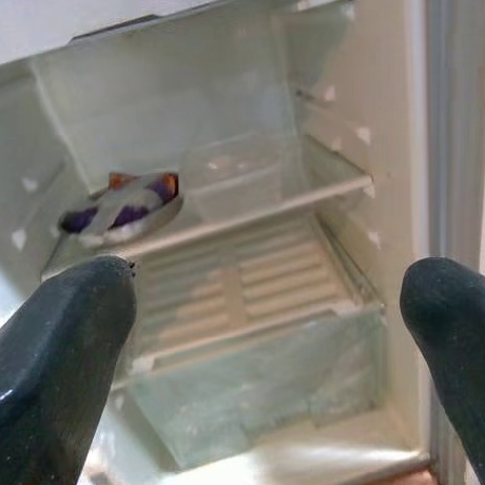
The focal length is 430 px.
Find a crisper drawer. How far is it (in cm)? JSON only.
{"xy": [208, 400], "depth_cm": 61.9}
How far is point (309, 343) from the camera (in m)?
0.590
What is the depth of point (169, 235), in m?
0.492
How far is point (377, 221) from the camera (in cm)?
49.7
